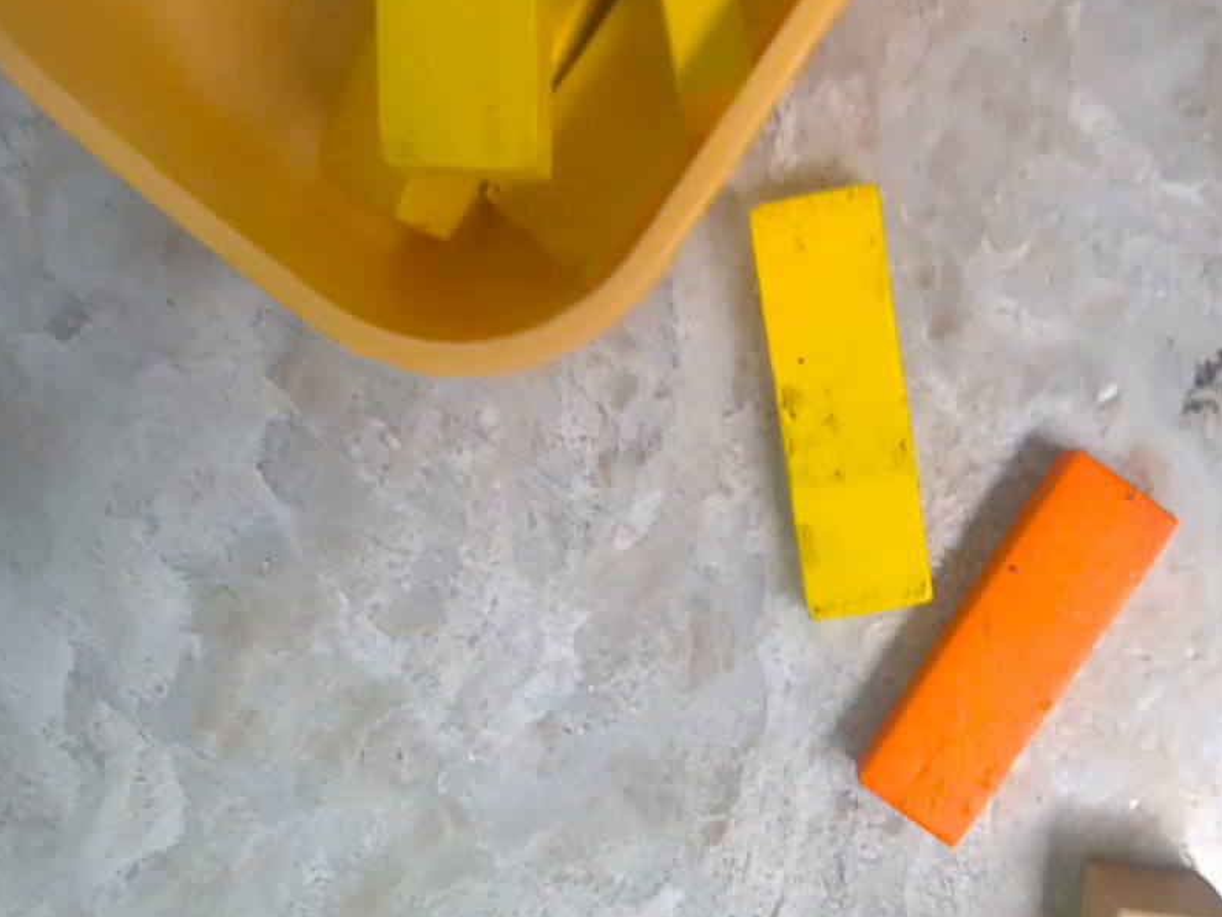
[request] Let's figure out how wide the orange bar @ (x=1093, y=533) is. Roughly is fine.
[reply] Around 29 mm across.
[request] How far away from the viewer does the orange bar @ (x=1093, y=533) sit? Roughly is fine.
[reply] It's roughly 236 mm from the lens.
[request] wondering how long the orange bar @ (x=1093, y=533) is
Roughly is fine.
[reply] Roughly 88 mm.
